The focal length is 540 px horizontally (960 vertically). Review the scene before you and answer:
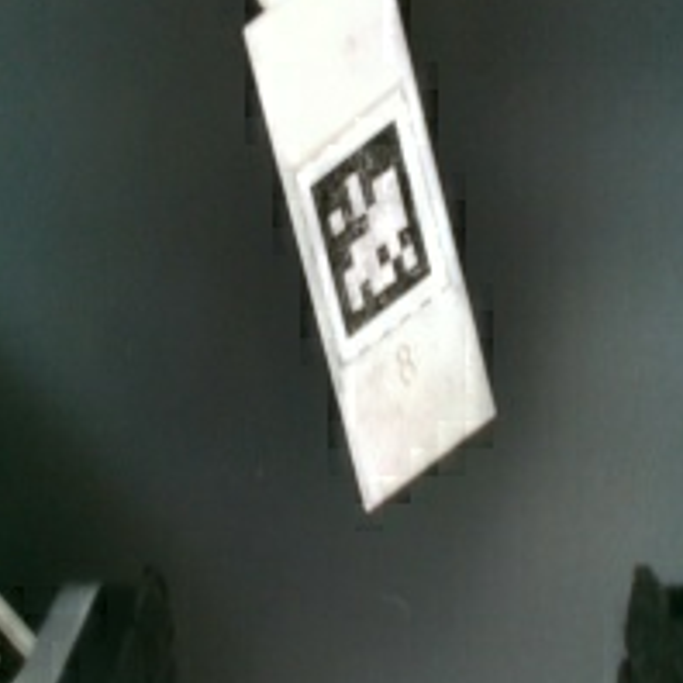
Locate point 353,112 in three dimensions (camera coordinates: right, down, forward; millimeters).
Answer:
(3, -27, 113)

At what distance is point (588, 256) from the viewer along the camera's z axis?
0.467 feet

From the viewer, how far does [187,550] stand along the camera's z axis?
0.151 metres

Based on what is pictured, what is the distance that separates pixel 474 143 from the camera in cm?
14.2

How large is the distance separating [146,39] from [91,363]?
0.167 feet

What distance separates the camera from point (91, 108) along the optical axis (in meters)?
0.146

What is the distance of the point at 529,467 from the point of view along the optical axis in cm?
14.6

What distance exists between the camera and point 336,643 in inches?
5.92

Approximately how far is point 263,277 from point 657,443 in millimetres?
108

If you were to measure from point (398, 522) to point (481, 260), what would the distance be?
0.046m

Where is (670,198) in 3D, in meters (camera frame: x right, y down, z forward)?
(0.087, -0.021, 0.141)

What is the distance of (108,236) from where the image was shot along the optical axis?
0.148 meters

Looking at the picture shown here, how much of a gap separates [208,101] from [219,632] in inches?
3.18

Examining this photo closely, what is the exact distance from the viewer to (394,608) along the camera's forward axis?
0.149 metres

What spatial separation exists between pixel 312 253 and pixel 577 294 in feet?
0.244

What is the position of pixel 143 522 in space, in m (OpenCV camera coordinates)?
(-0.054, 0.028, 0.151)

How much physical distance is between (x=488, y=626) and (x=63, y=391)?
12.0 centimetres

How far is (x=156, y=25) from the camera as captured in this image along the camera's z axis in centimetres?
14.4
